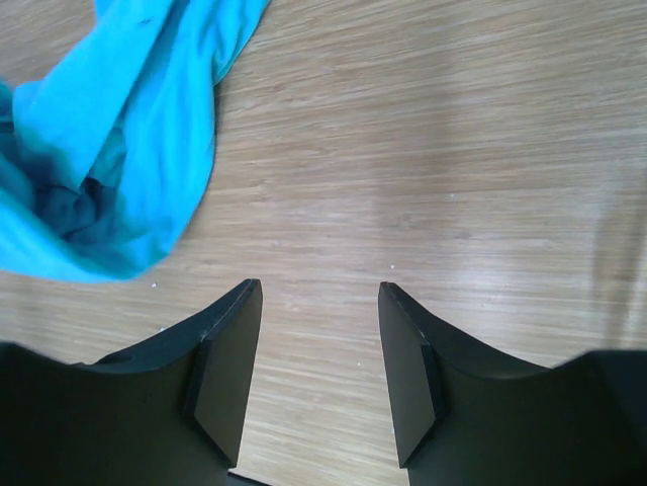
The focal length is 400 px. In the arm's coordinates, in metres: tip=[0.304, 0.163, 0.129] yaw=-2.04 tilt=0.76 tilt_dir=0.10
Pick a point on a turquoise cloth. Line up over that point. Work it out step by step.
Turquoise cloth: at (108, 139)
Going straight down, the gripper lands at: (404, 230)
Offset right in the image ≈ -0.219 m
Offset up in the image ≈ 0.055 m
Image right, in the arm's axes = (cos(yaw), sin(yaw)) = (cos(-2.04), sin(-2.04)) = (-0.452, -0.892)
Image up, in the arm's axes = (-sin(yaw), cos(yaw)) = (0.892, -0.452)
Move = offset right · image right + offset up · image up = -0.219 · (-0.452, -0.892) + 0.055 · (0.892, -0.452) = (0.148, 0.170) m
Goal = tip + move = (0.304, 0.163) + (0.148, 0.170) = (0.452, 0.333) m
Length of the move = √(0.148² + 0.170²) = 0.225 m
Lined up before moving (within 0.02 m)? 0.225 ≥ 0.02, so no
